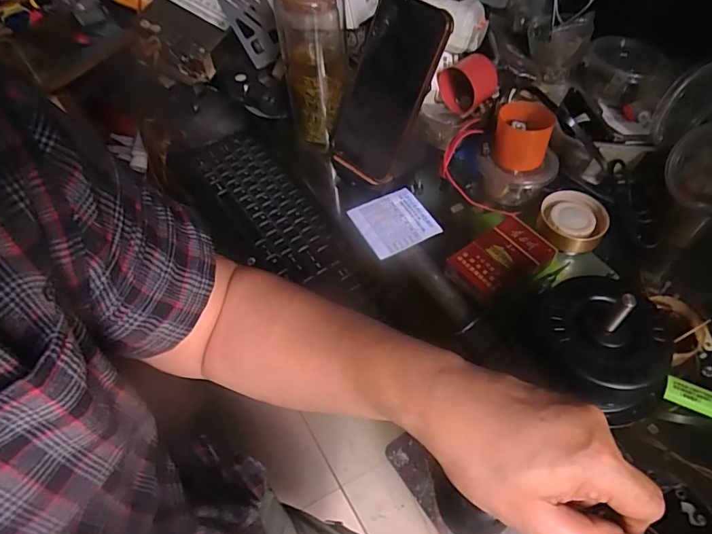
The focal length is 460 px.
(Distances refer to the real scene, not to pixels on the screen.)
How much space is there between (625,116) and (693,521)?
0.366 metres

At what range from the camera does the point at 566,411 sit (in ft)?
0.804

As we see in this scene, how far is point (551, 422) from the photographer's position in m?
0.239

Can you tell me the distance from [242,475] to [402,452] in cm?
20.0

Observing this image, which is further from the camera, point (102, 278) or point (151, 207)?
point (151, 207)

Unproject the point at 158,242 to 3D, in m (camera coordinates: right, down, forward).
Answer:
(-0.132, -0.016, 0.327)

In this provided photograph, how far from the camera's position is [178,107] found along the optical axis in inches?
31.11

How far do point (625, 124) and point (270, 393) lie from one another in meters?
0.425

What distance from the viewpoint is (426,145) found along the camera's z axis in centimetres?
50.6

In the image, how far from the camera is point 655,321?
0.294 meters

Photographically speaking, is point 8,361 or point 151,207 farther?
point 151,207

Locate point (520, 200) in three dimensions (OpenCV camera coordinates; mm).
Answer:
(172, -70, 462)

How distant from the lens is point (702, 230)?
42.7cm

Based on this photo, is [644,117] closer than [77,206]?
No

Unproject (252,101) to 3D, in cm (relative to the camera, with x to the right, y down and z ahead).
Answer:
(-12.2, -19.9, 57.3)

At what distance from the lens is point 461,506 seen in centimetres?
39.2

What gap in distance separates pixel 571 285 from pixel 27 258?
1.075 ft

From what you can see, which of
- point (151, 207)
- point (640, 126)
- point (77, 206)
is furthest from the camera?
point (640, 126)

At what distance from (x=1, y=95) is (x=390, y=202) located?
31.5 cm

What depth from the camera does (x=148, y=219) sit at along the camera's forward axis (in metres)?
0.324

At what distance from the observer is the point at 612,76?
43.7cm

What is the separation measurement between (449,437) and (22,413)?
213mm

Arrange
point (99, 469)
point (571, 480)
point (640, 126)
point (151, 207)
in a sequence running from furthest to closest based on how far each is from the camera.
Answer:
point (640, 126)
point (151, 207)
point (99, 469)
point (571, 480)
